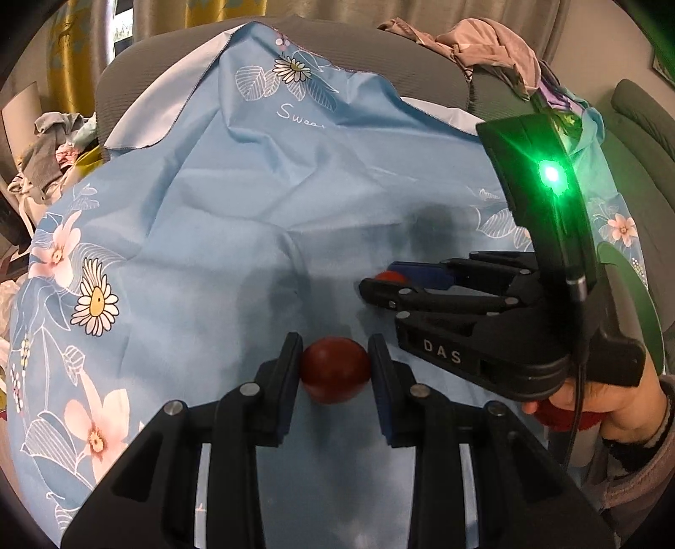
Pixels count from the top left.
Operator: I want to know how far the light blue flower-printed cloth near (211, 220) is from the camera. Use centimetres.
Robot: 17.5 cm.
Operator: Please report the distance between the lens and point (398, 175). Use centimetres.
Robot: 29.3 cm.
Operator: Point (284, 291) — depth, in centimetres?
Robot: 14.9 cm.
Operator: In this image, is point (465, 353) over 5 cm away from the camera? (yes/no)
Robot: Yes.
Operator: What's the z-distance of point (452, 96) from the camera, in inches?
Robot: 15.9 in.
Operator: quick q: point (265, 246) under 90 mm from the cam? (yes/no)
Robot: No.
